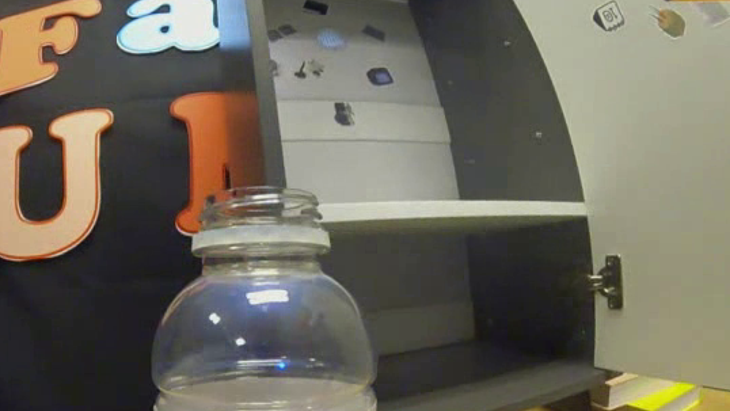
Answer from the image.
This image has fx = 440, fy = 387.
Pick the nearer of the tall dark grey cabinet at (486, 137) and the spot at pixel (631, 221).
the spot at pixel (631, 221)
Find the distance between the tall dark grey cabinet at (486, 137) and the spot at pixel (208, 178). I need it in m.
0.455 m
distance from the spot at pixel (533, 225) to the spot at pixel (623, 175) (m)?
0.148 m
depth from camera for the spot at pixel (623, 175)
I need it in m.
0.391 m
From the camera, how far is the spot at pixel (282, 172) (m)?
0.315 m
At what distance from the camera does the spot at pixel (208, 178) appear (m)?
0.702 m
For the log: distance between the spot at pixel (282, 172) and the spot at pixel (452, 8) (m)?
0.549 m
